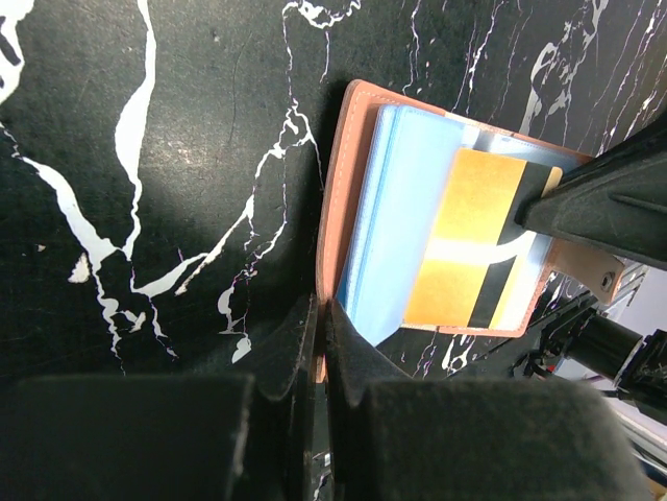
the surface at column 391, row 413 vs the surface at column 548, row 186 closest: The surface at column 391, row 413
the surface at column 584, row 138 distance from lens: 27 cm
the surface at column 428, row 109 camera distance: 15 cm
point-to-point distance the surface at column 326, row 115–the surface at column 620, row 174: 13 cm
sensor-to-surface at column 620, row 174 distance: 17 cm
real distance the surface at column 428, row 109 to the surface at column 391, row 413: 14 cm
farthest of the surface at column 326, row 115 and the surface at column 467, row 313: The surface at column 467, row 313
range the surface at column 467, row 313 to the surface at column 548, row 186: 7 cm
